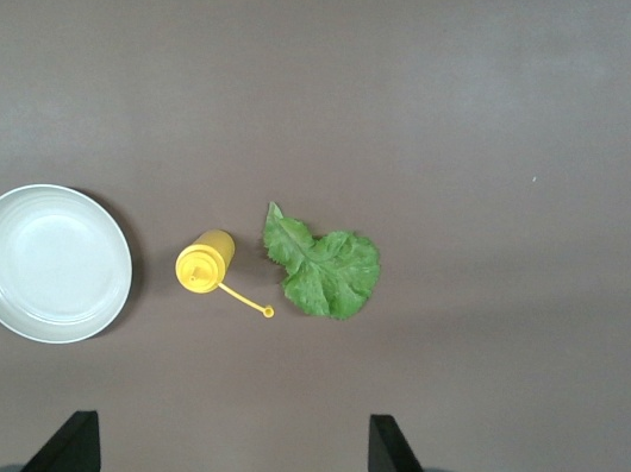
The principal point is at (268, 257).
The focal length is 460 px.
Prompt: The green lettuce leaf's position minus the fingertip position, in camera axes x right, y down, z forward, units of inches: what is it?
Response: (3.5, -1.7, 15.8)

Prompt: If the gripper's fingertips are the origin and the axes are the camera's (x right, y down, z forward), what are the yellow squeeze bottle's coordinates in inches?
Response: (-1.9, -2.2, 10.3)

